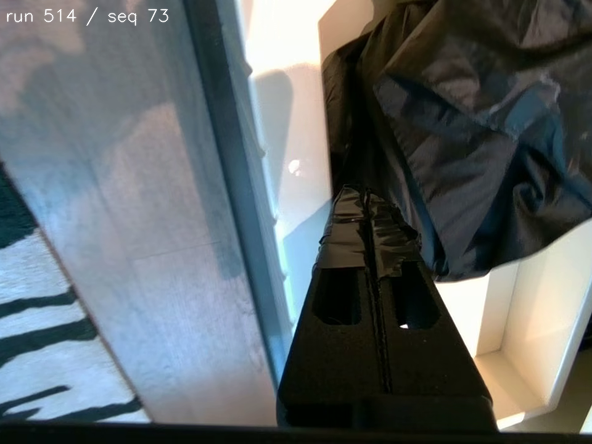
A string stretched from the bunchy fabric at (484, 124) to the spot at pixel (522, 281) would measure 23 cm.
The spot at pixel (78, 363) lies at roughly 64 cm from the camera.
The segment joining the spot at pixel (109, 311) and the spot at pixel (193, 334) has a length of 13 cm.
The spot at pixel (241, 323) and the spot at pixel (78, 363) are 26 cm apart.
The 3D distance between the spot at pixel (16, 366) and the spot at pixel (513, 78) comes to 74 cm.
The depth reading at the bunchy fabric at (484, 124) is 14 cm.
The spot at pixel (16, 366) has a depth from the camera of 62 cm.
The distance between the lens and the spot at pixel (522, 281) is 32 cm.
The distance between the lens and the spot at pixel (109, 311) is 61 cm.
